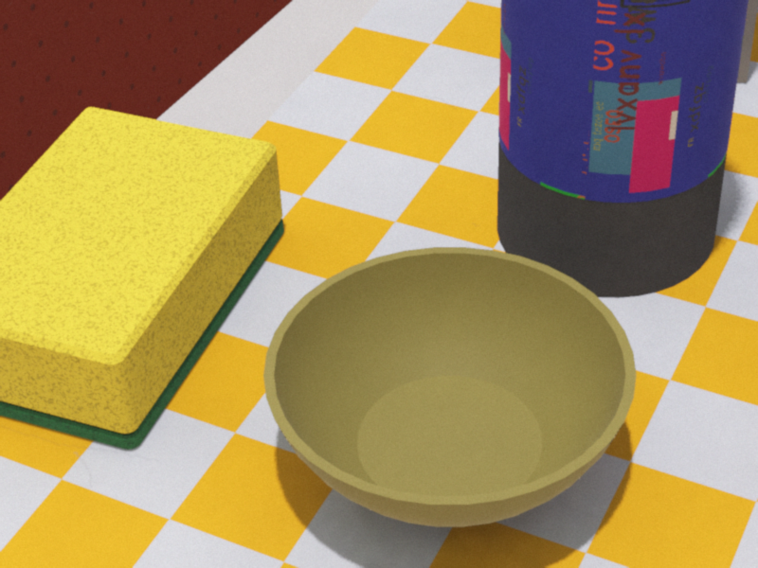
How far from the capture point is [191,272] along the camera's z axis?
47.0 centimetres

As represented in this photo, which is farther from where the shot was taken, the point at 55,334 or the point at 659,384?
the point at 659,384

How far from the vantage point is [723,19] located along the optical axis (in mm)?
448

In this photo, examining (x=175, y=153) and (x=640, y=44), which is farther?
(x=175, y=153)

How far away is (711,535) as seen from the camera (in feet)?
1.404

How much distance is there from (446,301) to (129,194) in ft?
0.360

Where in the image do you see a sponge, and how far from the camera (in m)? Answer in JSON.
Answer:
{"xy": [125, 268], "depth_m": 0.466}

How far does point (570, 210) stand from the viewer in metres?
0.487

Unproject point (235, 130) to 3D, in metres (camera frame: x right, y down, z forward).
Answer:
(-0.056, -0.060, 0.589)

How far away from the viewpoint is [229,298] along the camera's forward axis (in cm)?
50.4

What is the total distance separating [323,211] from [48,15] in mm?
512

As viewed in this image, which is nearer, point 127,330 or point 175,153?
point 127,330

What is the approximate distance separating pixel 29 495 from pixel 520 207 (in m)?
0.182

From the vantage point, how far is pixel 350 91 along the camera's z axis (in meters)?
0.606

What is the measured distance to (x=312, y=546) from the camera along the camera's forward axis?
1.410 ft

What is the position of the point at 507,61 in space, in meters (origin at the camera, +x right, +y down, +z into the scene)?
(0.040, -0.070, 0.478)

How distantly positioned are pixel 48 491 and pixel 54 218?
9.1 centimetres

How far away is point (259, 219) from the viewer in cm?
51.2
